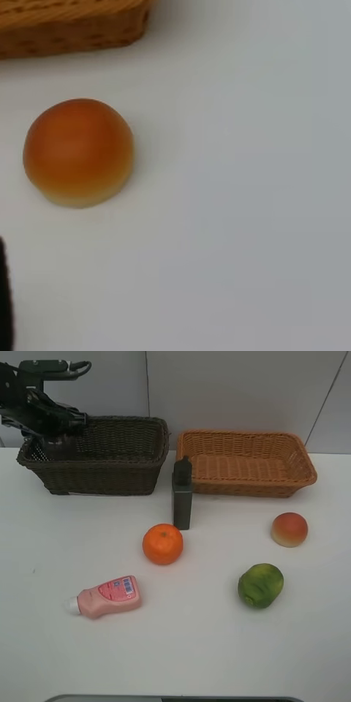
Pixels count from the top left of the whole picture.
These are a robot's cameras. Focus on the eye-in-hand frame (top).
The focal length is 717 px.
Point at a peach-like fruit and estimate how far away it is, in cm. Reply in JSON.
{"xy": [78, 151], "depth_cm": 42.2}
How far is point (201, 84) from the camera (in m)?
0.510
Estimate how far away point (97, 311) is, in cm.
40.1
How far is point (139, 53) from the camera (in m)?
0.537
